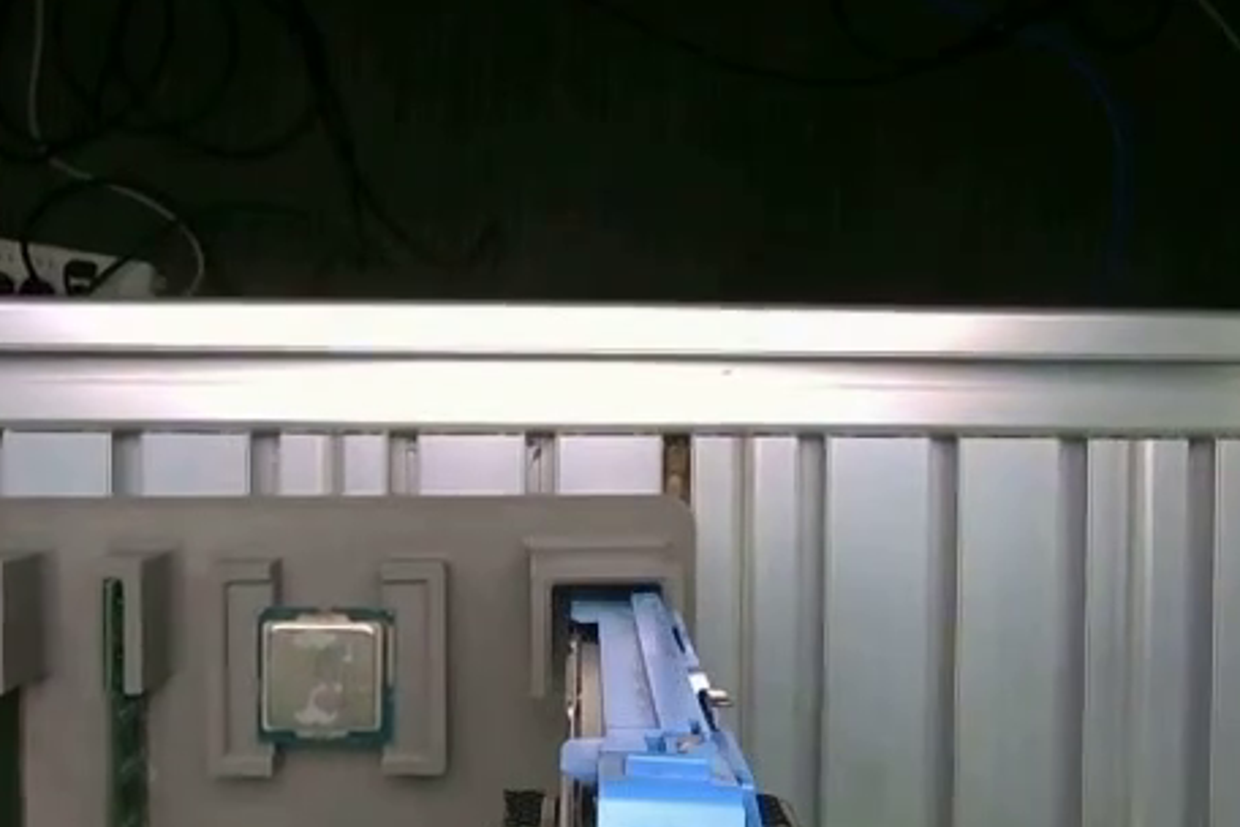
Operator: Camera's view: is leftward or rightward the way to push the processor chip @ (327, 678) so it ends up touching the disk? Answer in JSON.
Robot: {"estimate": "rightward"}
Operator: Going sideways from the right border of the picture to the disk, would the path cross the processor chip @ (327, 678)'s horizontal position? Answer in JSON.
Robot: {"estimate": "no"}
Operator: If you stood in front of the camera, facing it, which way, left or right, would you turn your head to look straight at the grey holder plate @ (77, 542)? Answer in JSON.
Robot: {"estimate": "right"}
